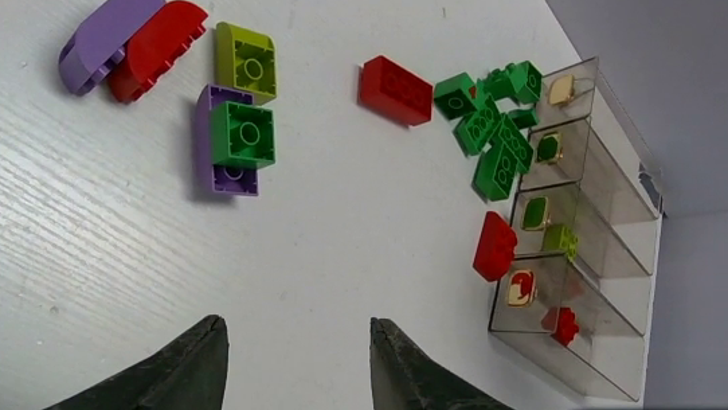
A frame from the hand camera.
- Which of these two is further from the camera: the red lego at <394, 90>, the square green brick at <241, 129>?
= red lego
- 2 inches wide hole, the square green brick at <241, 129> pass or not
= yes
